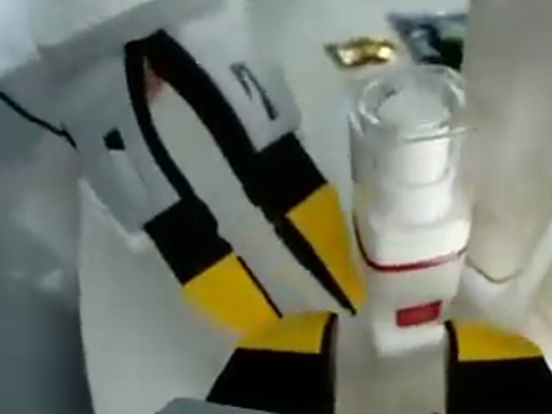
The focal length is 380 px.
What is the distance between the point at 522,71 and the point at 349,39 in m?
0.316

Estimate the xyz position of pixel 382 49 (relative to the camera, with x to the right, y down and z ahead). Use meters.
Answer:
(0.096, -0.148, 0.332)

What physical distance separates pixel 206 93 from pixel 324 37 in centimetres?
29.3

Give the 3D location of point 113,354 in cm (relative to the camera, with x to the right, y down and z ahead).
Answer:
(-9.0, 7.8, 18.0)

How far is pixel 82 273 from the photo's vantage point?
0.722ft

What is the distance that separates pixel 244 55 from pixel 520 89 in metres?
0.090

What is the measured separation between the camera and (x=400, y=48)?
0.331 m

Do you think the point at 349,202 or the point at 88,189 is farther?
the point at 88,189

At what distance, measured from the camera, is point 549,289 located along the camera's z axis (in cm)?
9.3

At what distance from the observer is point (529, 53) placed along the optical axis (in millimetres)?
73

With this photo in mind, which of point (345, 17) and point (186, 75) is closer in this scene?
point (186, 75)

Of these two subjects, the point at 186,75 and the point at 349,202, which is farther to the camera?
the point at 349,202

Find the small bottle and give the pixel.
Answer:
(411, 213)

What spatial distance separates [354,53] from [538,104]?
0.281 meters

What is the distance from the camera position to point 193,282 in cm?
13.0

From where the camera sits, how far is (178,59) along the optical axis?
0.390 ft

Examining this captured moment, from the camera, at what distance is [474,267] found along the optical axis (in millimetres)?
140

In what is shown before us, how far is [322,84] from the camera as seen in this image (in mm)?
307
